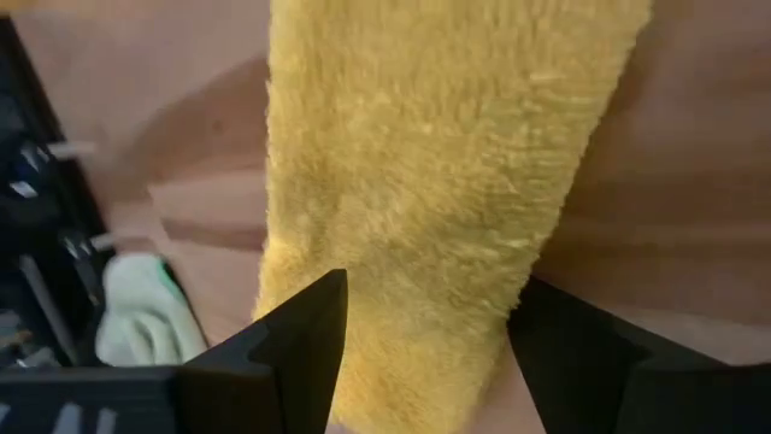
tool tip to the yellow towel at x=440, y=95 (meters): 0.051
